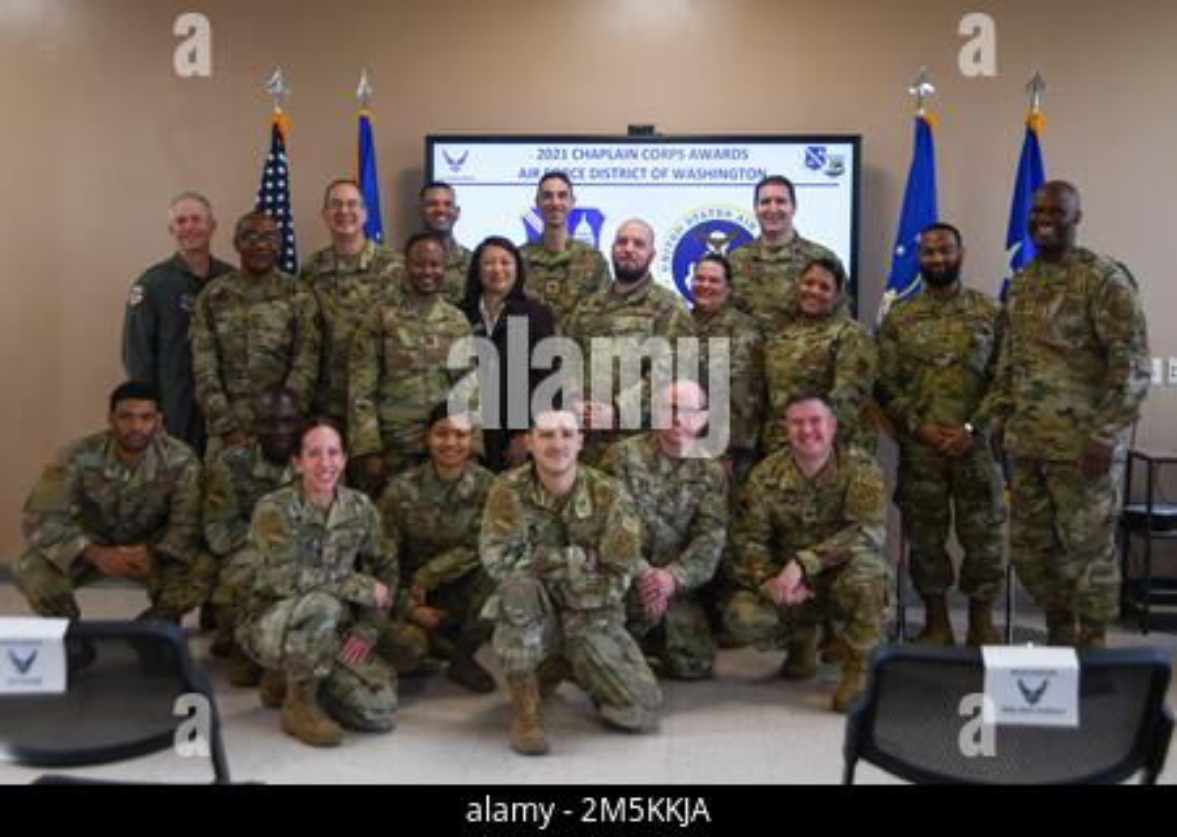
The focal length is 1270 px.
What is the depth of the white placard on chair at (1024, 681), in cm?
179.9
